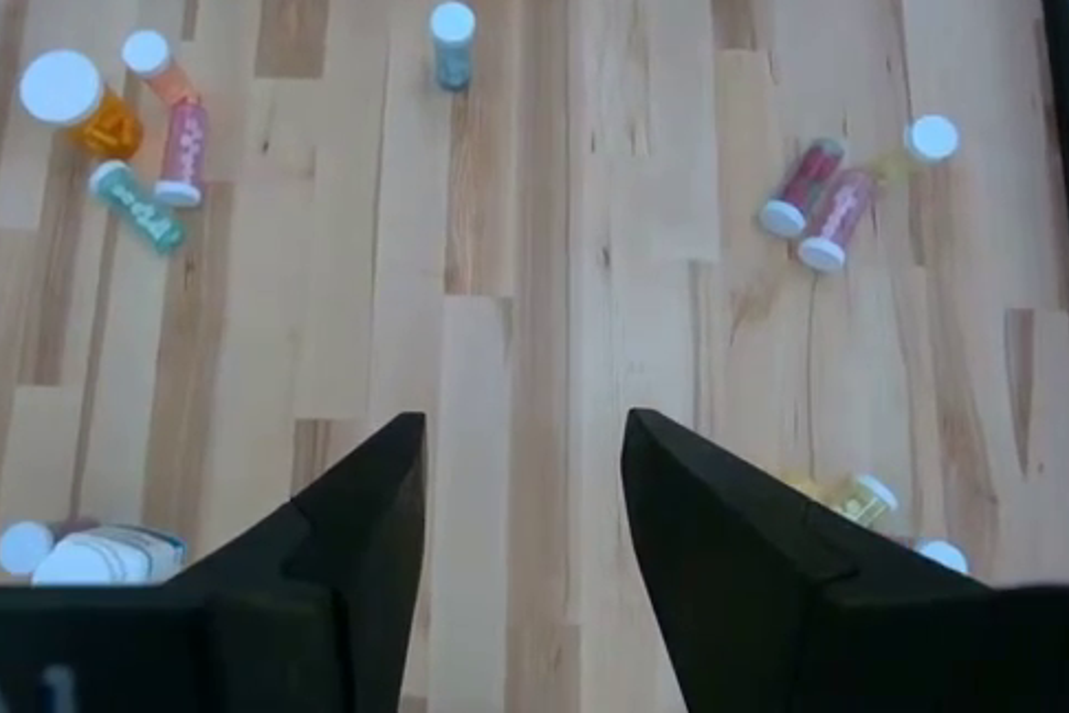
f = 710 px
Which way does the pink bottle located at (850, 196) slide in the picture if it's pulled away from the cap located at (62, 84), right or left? Right.
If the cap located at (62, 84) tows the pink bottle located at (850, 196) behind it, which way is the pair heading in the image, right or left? Left.
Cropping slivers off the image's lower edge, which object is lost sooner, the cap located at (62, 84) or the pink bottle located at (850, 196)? The pink bottle.
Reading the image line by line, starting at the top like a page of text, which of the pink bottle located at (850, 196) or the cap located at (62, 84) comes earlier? The cap.
